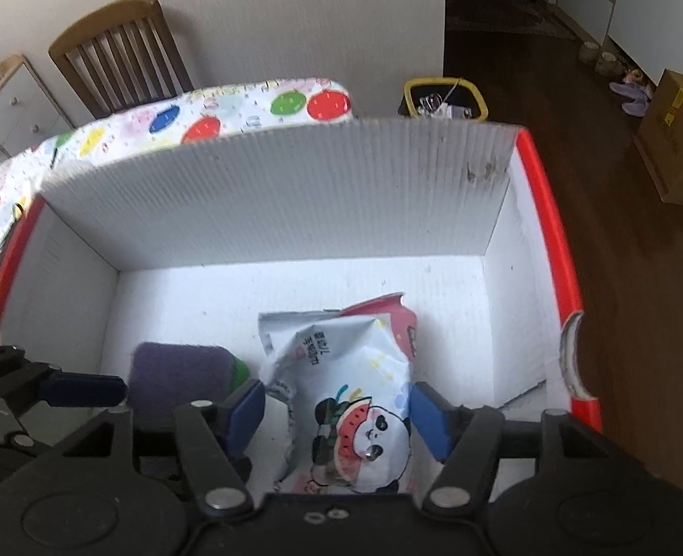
Find a wooden chair and give the pixel.
column 117, row 53
Which sits further from the lens, pixel column 536, row 259 or pixel column 654, row 284?
pixel column 654, row 284
How far away from the viewer does pixel column 606, row 417 sit (cm)? Digits only.
79.3
box visible? (Y/N)
Y
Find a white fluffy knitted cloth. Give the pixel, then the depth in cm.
not found
Point to the yellow bin, then give the depth in cm.
column 444, row 99, 105.6 cm
